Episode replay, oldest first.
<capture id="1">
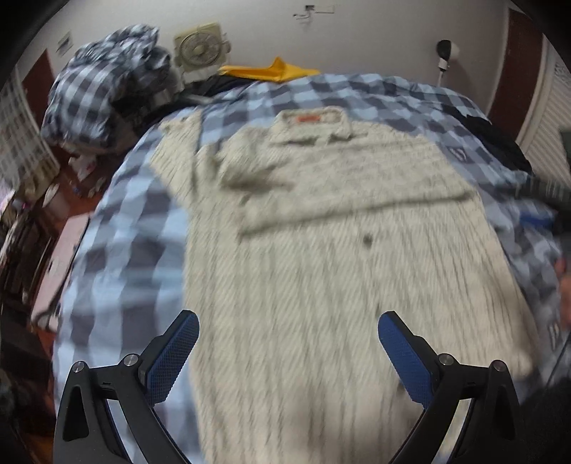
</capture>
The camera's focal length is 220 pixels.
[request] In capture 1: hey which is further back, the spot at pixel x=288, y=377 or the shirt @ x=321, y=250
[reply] The shirt @ x=321, y=250.
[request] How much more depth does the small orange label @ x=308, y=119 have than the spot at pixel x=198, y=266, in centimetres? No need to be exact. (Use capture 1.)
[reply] 22 centimetres.
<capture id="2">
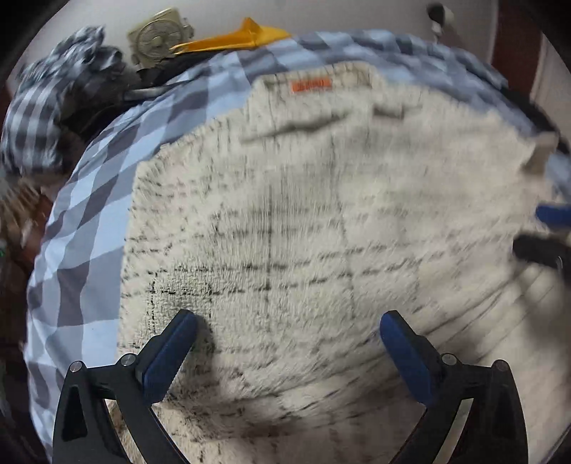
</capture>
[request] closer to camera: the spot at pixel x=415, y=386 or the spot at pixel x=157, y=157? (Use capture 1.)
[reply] The spot at pixel x=415, y=386.
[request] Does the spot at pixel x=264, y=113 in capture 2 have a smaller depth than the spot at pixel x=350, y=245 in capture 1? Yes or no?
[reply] Yes.
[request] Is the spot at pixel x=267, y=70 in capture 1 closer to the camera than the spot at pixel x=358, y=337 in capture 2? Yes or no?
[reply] No.
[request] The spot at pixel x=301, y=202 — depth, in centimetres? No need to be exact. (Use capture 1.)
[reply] 35 centimetres.
